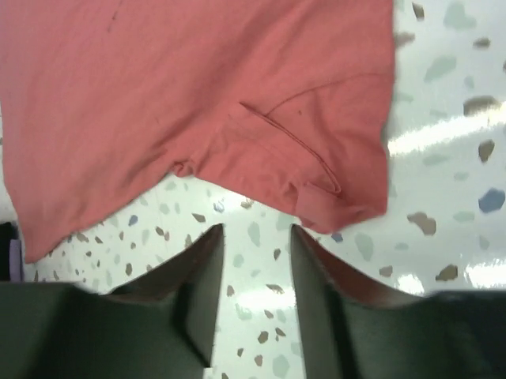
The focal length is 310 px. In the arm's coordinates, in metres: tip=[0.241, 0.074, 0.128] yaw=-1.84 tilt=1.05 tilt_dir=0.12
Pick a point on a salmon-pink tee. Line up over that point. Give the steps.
Salmon-pink tee: pixel (258, 98)
Spot straight below the gripper: (333, 224)
Gap right in the image ≈ -0.066 m
Gap up in the image ≈ 0.110 m
Image right, in the arm's axes = (cos(yaw), sin(yaw)) = (cos(-1.84), sin(-1.84)) = (-0.266, -0.964)
Image up, in the arm's axes = (-sin(yaw), cos(yaw)) = (0.964, -0.266)
Move = gap right × image right + gap up × image up = -0.066 × (-0.266, -0.964) + 0.110 × (0.964, -0.266) = (0.124, 0.034) m
New position = tip + move = (0.241, 0.074) + (0.124, 0.034) = (0.365, 0.108) m
Length of the move = √(0.124² + 0.034²) = 0.129 m
Lined up before moving (within 0.02 m)? 0.129 ≥ 0.02, so no
